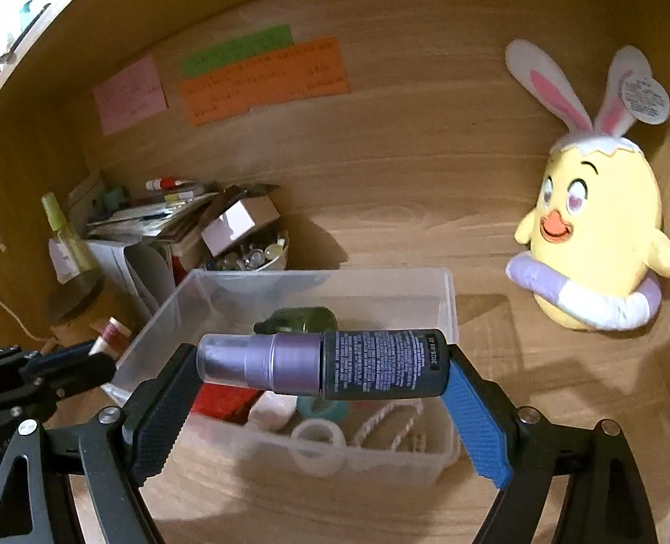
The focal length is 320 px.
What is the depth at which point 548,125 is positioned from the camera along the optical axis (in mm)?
263

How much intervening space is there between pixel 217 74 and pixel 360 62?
6.64 inches

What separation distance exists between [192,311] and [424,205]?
283mm

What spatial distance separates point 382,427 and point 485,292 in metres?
0.190

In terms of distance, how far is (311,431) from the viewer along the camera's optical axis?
21.0cm

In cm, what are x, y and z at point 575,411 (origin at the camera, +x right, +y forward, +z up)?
(19.6, 18.8, -11.3)

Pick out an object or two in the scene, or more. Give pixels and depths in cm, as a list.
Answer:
- yellow plush chick [592,251]: 18.9 cm
- spray bottle [322,365]: 10.2 cm
- green bottle [307,322]: 26.3 cm

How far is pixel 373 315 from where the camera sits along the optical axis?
0.971 feet

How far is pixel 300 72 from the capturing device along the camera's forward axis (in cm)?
29.6

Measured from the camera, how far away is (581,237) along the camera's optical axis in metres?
0.197

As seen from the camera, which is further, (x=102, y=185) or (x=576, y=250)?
(x=102, y=185)

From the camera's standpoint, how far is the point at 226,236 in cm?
34.9

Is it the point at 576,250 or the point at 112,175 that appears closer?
the point at 576,250

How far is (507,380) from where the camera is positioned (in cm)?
23.3

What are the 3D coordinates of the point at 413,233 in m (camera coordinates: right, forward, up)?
(0.096, 0.383, 0.047)

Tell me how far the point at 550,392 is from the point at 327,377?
22.3 centimetres

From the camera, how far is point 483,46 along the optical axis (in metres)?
0.236
